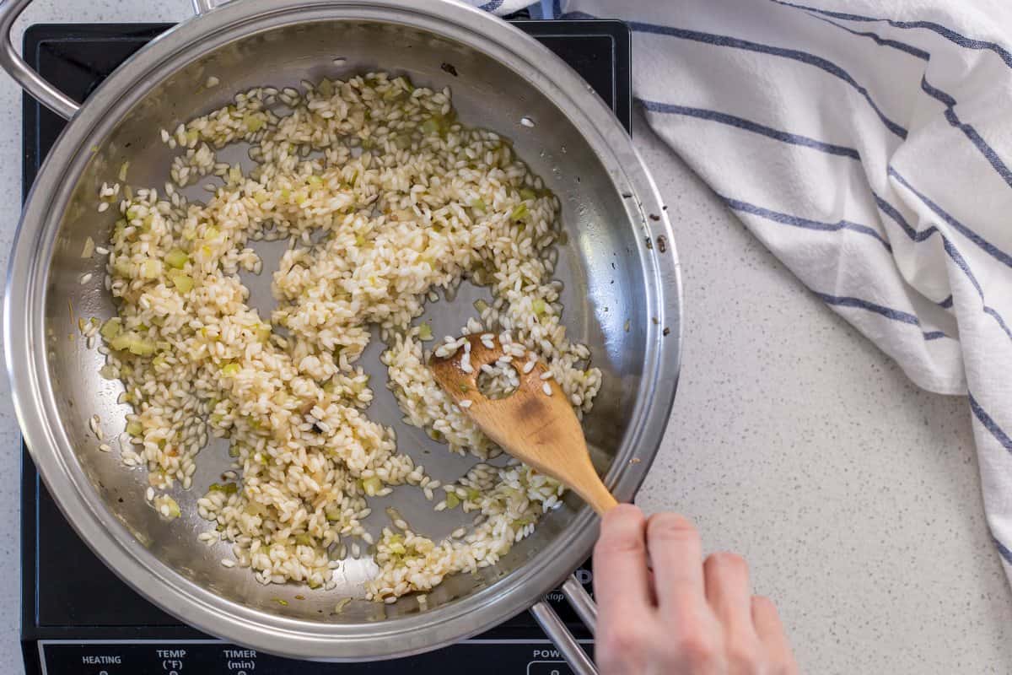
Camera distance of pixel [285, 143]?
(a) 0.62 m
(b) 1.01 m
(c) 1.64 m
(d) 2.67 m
(a)
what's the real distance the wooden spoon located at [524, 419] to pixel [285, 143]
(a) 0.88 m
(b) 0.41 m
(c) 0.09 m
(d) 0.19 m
(d)
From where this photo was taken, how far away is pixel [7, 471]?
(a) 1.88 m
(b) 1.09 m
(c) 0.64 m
(c)
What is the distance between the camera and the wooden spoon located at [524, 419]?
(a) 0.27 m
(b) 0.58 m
(b)
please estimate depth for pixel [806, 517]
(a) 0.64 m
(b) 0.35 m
(a)
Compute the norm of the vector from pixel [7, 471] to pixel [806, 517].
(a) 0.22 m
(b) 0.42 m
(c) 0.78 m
(b)
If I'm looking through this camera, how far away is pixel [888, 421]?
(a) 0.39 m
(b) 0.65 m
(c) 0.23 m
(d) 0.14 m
(b)
